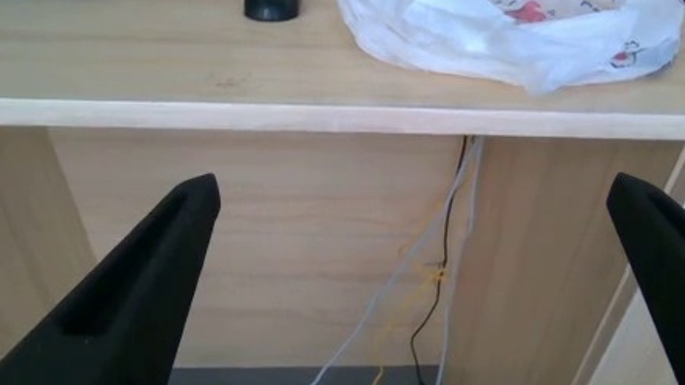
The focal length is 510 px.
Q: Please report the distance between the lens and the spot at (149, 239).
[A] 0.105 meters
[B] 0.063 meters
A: [A] 0.105 meters
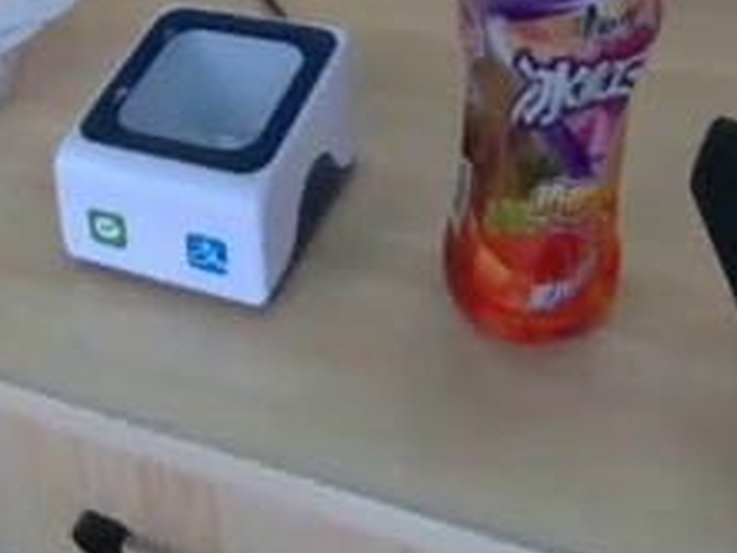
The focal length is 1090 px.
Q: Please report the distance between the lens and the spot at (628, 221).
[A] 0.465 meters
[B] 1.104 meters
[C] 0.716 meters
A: [A] 0.465 meters
